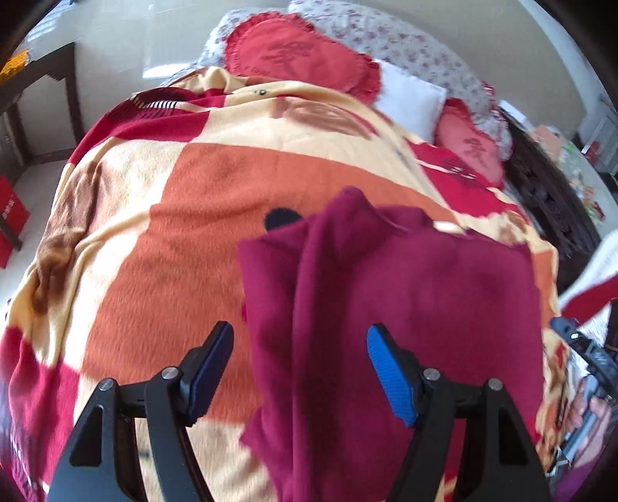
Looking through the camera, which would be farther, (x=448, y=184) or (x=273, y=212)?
(x=448, y=184)

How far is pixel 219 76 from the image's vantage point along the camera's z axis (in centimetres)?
28.1

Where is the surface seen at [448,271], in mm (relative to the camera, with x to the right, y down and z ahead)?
(132, 7, 179)

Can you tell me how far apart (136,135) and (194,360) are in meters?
0.26

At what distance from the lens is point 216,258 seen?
17.3cm

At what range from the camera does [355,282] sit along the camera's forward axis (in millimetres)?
167

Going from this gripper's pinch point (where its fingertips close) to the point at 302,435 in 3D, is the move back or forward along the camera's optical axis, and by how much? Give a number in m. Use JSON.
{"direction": "back", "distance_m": 0.023}

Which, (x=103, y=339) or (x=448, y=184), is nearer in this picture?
(x=103, y=339)

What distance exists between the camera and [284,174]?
206 millimetres

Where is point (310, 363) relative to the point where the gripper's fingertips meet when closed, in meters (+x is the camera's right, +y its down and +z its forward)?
(0.007, 0.023, -0.002)

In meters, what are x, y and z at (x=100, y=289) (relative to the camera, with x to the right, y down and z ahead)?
(-0.148, 0.019, 0.130)

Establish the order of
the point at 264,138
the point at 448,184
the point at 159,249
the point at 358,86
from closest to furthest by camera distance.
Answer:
1. the point at 159,249
2. the point at 264,138
3. the point at 448,184
4. the point at 358,86

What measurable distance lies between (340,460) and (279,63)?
706 millimetres

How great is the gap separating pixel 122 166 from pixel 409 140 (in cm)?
48.7

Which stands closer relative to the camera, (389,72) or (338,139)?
(338,139)

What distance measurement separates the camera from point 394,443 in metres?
0.12

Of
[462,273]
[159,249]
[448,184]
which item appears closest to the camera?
[159,249]

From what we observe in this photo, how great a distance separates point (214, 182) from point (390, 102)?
23.43 inches

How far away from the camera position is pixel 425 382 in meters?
0.07

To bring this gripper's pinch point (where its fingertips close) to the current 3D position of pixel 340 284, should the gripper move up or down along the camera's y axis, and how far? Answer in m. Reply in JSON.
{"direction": "up", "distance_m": 0.021}

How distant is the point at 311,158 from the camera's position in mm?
223

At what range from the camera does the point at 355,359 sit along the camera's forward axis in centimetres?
14.2

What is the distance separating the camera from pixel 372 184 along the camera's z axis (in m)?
0.23

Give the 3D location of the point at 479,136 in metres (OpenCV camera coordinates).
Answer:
(0.695, -0.492, 0.611)

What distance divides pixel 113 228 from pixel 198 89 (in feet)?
0.92

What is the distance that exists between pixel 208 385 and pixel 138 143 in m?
0.25

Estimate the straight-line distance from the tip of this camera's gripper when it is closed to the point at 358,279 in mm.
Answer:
62
